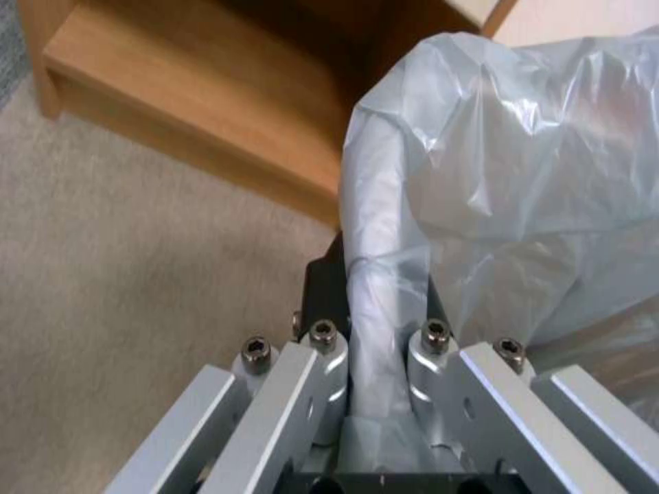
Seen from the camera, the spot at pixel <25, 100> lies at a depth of 37.4 cm.
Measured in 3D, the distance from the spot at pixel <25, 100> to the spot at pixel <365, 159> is 44.5 cm.
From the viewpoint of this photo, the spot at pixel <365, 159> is 12.3 cm away.
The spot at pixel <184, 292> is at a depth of 36.7 cm.
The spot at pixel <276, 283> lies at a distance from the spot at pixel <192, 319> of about 10.6 cm.
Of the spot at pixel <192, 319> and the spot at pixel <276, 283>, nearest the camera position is the spot at pixel <192, 319>.
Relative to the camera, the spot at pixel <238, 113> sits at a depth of 41.6 cm.
